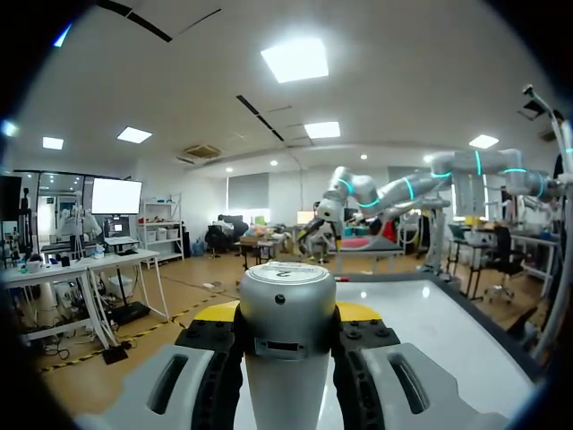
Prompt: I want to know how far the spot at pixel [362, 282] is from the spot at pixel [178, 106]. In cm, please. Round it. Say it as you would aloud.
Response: Two hundred ninety-four centimetres

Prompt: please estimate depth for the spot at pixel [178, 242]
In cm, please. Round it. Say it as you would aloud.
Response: Four hundred thirty-eight centimetres

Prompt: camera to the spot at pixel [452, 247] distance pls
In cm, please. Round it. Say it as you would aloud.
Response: Two hundred twenty-three centimetres

